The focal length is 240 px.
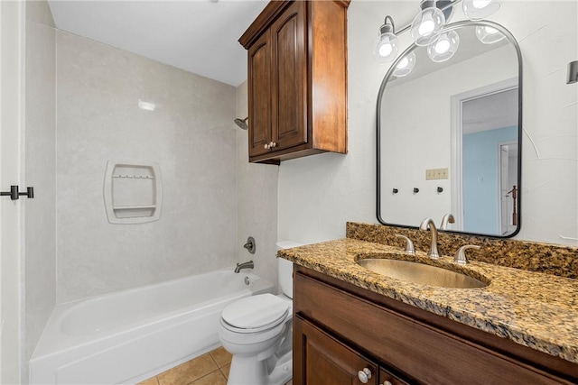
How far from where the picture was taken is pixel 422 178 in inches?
43.5

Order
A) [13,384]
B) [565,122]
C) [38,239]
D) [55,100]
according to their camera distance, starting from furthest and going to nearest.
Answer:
[55,100] → [38,239] → [13,384] → [565,122]

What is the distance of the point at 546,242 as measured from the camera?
0.78m

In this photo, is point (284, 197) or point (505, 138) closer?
point (505, 138)

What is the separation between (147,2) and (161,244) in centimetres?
189

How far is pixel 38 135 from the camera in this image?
1.40m

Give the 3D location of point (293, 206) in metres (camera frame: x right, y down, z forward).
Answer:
(0.04, 0.11, 1.85)

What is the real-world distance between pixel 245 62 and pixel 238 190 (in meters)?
1.30

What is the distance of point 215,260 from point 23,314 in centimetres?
151

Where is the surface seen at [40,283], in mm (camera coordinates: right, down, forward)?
(-1513, 555, 1436)

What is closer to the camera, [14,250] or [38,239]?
[14,250]

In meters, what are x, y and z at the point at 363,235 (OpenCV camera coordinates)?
(0.41, 0.24, 1.29)

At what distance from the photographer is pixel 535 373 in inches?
17.1

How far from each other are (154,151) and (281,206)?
1.30 m

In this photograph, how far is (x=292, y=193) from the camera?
6.12 feet

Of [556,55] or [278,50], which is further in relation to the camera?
[278,50]

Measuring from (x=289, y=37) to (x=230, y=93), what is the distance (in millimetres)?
1523

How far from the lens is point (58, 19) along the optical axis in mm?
1684

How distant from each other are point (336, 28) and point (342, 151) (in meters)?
0.70

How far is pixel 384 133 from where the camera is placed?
4.05 ft

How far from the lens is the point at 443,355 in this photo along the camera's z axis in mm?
548

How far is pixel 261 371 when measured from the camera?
1.37m

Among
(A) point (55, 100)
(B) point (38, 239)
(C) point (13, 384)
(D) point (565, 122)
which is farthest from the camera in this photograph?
(A) point (55, 100)
